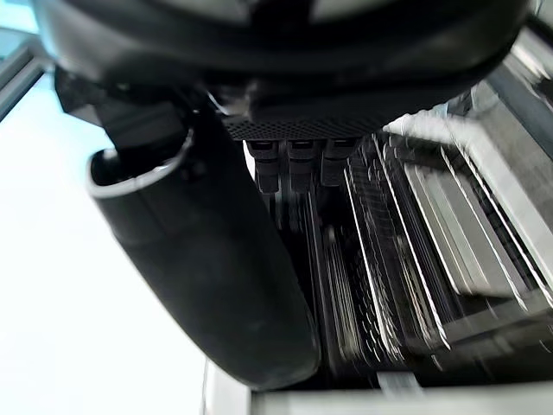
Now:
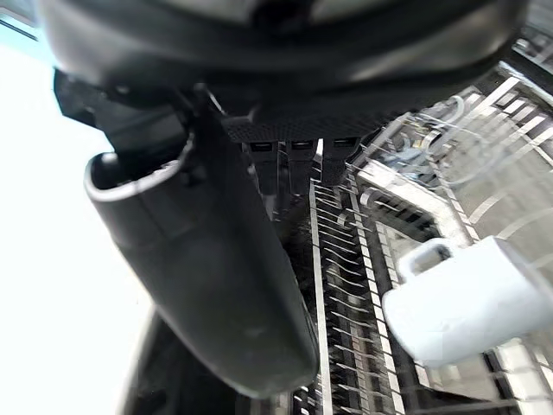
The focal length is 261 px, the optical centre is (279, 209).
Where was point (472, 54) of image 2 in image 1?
on the gripper
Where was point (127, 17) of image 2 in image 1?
on the gripper
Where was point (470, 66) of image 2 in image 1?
on the gripper
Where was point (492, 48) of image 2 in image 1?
on the gripper
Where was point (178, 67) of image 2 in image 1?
on the gripper
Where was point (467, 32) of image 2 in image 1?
on the gripper
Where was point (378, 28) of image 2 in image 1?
on the gripper
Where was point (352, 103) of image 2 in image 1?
on the gripper
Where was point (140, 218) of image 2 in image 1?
on the gripper
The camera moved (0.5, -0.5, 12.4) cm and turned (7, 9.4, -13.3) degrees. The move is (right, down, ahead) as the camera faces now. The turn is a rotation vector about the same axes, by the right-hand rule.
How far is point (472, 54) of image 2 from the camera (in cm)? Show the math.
Match in image 1: it moves with the camera, so can't triangulate
Depth ≈ 4.7 cm
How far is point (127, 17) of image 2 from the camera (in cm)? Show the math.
Match in image 1: it moves with the camera, so can't triangulate
Depth ≈ 3.9 cm
